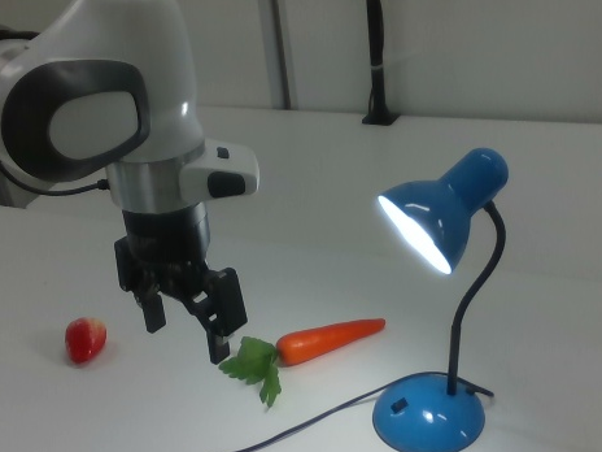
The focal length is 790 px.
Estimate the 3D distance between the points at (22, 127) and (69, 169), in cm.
4.5
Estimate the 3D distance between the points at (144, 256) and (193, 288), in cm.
5.5
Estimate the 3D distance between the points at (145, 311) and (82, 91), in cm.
29.0
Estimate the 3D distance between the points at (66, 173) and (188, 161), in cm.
11.0
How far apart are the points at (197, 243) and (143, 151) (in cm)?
10.5
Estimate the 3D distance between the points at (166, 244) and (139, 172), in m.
0.074
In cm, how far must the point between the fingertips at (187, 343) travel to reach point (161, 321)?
4.4
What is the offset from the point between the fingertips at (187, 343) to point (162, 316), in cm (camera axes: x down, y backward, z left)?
-2.6, -2.4, 2.8
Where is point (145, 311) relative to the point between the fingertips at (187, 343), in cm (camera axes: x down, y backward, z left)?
-3.2, -0.2, 4.2
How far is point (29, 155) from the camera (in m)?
0.557
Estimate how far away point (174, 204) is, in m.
0.661
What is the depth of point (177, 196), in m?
0.658
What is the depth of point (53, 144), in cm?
55.3
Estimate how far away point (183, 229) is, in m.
0.683
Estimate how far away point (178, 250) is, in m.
0.690
